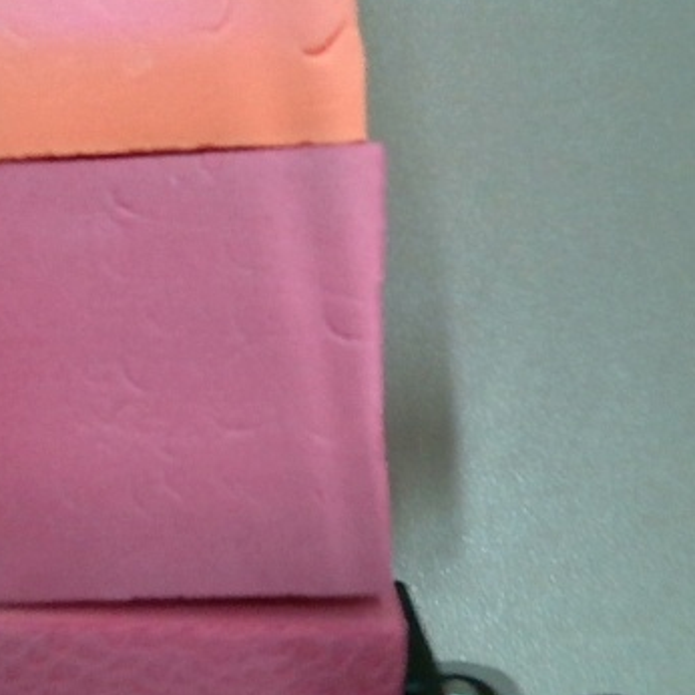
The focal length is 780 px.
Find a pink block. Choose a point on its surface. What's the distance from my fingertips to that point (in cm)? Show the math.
Where the fingertips would meet: pixel (214, 611), depth ≈ 16.4 cm
Pink block: pixel (165, 320), depth ≈ 9.8 cm
Ahead = object depth - fingertip depth = 9.8 - 16.4 = -6.6 cm
Right of the fingertips ≈ -0.2 cm
Down from the fingertips ≈ -6.1 cm
Distance = √(ahead² + right² + down²) = √((-6.6)² + (-0.2)² + (-6.1)²) = 9.0 cm
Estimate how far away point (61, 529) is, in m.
0.102
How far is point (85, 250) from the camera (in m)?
0.098
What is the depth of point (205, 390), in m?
0.098
